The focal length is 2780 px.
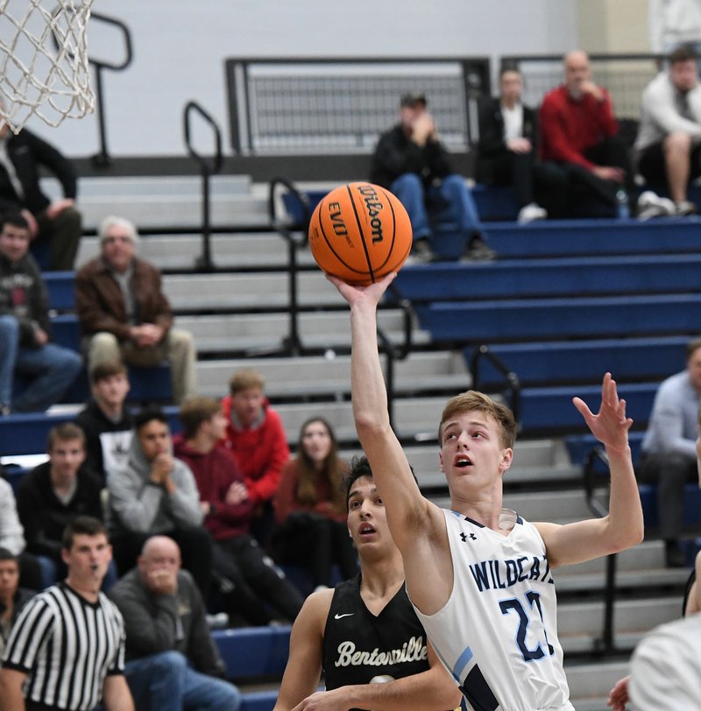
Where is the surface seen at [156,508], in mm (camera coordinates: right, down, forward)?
(-944, 744, 13532)

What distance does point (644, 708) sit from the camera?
407cm

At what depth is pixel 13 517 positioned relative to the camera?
1287cm

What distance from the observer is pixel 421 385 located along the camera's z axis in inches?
693

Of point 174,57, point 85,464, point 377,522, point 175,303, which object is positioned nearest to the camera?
point 377,522

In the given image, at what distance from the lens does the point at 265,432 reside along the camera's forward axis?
594 inches

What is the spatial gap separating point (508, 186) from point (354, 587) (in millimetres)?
14282

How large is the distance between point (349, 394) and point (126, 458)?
3.63 meters

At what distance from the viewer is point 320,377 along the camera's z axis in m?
17.5

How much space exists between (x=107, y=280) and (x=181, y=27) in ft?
34.0

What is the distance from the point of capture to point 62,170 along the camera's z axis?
18241 mm

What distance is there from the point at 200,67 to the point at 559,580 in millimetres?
11957

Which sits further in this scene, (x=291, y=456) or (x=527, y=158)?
(x=527, y=158)

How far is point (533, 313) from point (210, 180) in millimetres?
3925

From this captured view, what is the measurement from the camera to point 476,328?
18471mm

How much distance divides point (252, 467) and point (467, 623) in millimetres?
8892

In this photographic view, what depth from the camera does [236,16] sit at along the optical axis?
26.3m

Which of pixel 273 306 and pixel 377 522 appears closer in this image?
pixel 377 522

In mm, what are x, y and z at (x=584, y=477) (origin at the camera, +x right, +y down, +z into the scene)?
(1358, 711, 16177)

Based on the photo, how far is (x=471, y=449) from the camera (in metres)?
6.41

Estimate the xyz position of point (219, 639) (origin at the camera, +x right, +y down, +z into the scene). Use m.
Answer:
(-0.63, 1.38, 13.46)

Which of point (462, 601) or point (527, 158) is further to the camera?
point (527, 158)

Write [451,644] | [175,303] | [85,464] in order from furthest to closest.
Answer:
[175,303], [85,464], [451,644]
